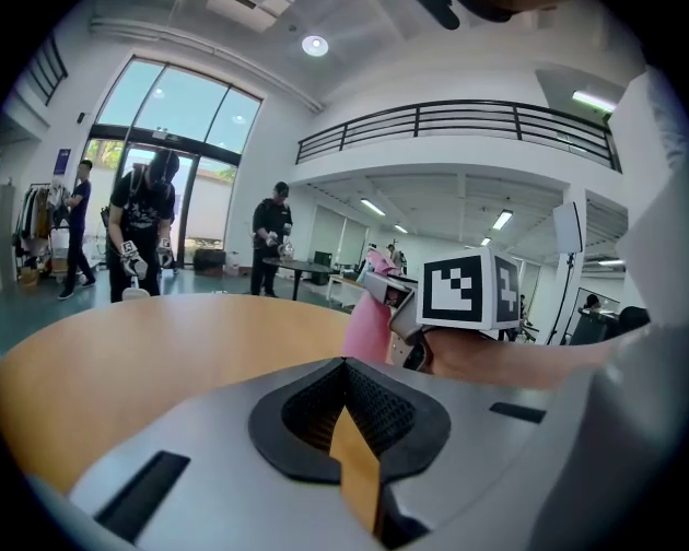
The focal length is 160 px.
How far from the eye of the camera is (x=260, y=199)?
2.72m

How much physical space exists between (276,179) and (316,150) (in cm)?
94.3

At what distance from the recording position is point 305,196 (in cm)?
334.6

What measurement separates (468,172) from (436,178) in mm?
624

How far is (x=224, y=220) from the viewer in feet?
8.15

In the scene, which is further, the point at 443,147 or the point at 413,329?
the point at 443,147

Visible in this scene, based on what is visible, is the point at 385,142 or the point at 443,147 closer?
the point at 443,147

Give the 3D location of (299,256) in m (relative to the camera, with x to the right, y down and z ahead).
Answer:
(-1.033, -0.438, 3.673)

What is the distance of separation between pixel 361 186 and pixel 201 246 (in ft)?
9.93

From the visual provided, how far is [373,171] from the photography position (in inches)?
77.94

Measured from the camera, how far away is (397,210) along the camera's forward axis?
362.6cm

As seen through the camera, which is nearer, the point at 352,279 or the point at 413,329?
the point at 413,329

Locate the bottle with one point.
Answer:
(371, 321)

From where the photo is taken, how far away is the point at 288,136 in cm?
261.0

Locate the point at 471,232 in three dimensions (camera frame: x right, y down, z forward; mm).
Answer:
(3038, -1043, 3331)

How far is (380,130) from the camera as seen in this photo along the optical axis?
6.190 feet

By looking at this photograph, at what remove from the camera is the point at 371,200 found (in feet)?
11.05

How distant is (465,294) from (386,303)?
0.295 feet
